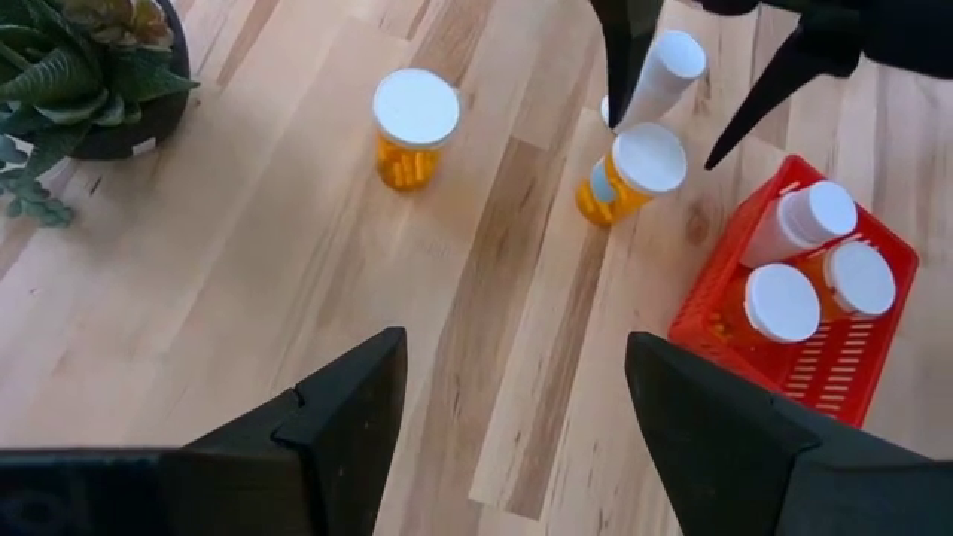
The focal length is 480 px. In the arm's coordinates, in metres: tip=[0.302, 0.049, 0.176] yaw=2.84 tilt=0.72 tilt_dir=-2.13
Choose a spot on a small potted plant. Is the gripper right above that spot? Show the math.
Small potted plant: at (97, 84)
Spot straight below the gripper: (430, 410)
Error right in the image ≈ -0.165 m
Error up in the image ≈ 0.132 m
Image right, in the arm's axes = (cos(yaw), sin(yaw)) = (cos(2.84), sin(2.84)) = (-0.955, 0.297)
Image up, in the arm's axes = (-sin(yaw), cos(yaw)) = (-0.297, -0.955)
Move = error right × image right + error up × image up = -0.165 × (-0.955, 0.297) + 0.132 × (-0.297, -0.955) = (0.118, -0.175) m
Target = tip + move = (0.302, 0.049) + (0.118, -0.175) = (0.420, -0.126) m
Length of the move = √(0.118² + (-0.175)²) = 0.211 m
Lined up (within 0.02 m)? 0.211 ≥ 0.02, so no
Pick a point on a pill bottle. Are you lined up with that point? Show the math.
Pill bottle: at (414, 99)
Spot straight below the gripper: (430, 410)
Error right in the image ≈ -0.023 m
Error up in the image ≈ 0.152 m
Image right, in the arm's axes = (cos(yaw), sin(yaw)) = (cos(2.84), sin(2.84)) = (-0.955, 0.297)
Image up, in the arm's axes = (-sin(yaw), cos(yaw)) = (-0.297, -0.955)
Move = error right × image right + error up × image up = -0.023 × (-0.955, 0.297) + 0.152 × (-0.297, -0.955) = (-0.023, -0.152) m
Target = tip + move = (0.302, 0.049) + (-0.023, -0.152) = (0.279, -0.103) m
Length of the move = √((-0.023)² + (-0.152)²) = 0.154 m
Lined up (within 0.02 m)? 0.154 ≥ 0.02, so no
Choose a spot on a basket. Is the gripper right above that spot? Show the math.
Basket: at (825, 369)
Spot straight below the gripper: (430, 410)
Error right in the image ≈ 0.252 m
Error up in the image ≈ 0.027 m
Image right, in the arm's axes = (cos(yaw), sin(yaw)) = (cos(2.84), sin(2.84)) = (-0.955, 0.297)
Image up, in the arm's axes = (-sin(yaw), cos(yaw)) = (-0.297, -0.955)
Move = error right × image right + error up × image up = 0.252 × (-0.955, 0.297) + 0.027 × (-0.297, -0.955) = (-0.249, 0.049) m
Target = tip + move = (0.302, 0.049) + (-0.249, 0.049) = (0.053, 0.098) m
Length of the move = √((-0.249)² + 0.049²) = 0.254 m
Lined up (within 0.02 m)? 0.254 ≥ 0.02, so no
